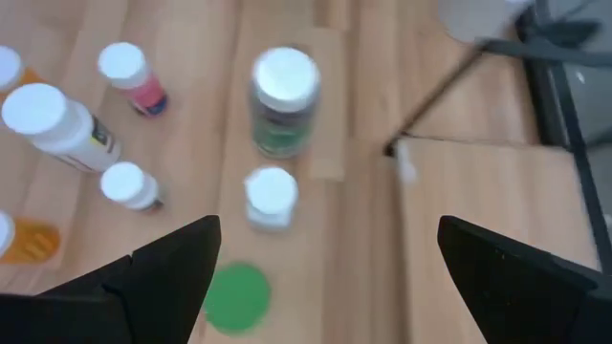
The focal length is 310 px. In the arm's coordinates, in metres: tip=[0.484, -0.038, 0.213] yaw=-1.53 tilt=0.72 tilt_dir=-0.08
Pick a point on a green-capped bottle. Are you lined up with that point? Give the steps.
Green-capped bottle: pixel (235, 296)
Where the gripper would land, going straight down: (292, 264)
Offset right in the picture ≈ -0.045 m
Offset up in the picture ≈ -0.027 m
Picture right, in the arm's axes = (cos(yaw), sin(yaw)) = (cos(-1.53), sin(-1.53)) = (0.041, -0.999)
Picture up, in the arm's axes = (-sin(yaw), cos(yaw)) = (0.999, 0.041)
Move = offset right · picture right + offset up · picture up = -0.045 · (0.041, -0.999) + (-0.027) · (0.999, 0.041) = (-0.029, 0.044) m
New position = tip + move = (0.484, -0.038) + (-0.029, 0.044) = (0.455, 0.006) m
Length of the move = √((-0.029)² + 0.044²) = 0.053 m
Lined up (within 0.02 m)? 0.053 ≥ 0.02, so no
